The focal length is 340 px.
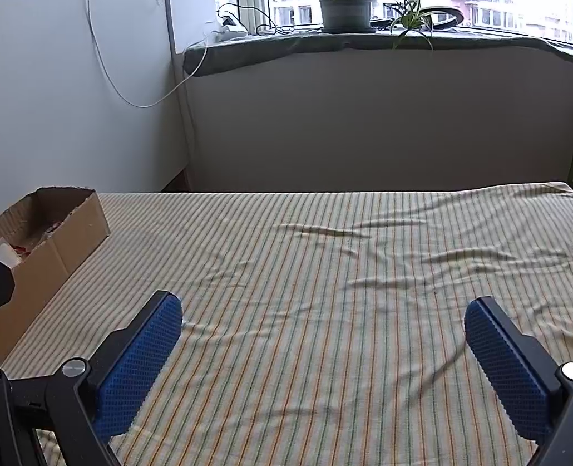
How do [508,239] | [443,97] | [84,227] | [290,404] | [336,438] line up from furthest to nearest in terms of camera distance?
1. [443,97]
2. [84,227]
3. [508,239]
4. [290,404]
5. [336,438]

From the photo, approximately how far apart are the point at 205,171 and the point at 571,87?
1035 millimetres

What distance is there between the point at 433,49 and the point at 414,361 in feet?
2.261

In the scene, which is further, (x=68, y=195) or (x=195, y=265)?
(x=68, y=195)

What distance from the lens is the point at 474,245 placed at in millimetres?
321

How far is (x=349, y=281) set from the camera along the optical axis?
1.012 feet

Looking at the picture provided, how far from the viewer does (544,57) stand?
0.565m

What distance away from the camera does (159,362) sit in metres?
0.096

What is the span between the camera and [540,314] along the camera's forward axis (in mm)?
229

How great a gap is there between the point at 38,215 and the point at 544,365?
592 mm

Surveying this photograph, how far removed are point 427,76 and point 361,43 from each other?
0.556ft

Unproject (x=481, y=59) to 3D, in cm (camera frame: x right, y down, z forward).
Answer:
(44.3, -39.2, 61.7)

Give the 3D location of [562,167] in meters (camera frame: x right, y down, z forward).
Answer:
(0.759, -0.162, 0.707)

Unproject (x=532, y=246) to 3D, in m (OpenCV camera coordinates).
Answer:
(0.262, 0.022, 0.300)

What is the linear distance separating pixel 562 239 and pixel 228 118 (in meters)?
0.781

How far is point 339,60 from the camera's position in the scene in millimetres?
700

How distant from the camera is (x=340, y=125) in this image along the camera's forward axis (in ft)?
2.569

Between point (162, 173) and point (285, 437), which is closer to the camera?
point (285, 437)

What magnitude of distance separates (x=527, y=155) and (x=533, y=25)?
0.971 metres

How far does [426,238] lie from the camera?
343mm

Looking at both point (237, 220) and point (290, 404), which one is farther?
point (237, 220)

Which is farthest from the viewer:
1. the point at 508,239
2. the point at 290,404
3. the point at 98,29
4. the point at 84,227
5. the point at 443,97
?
the point at 443,97

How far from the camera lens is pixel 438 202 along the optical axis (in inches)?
15.41
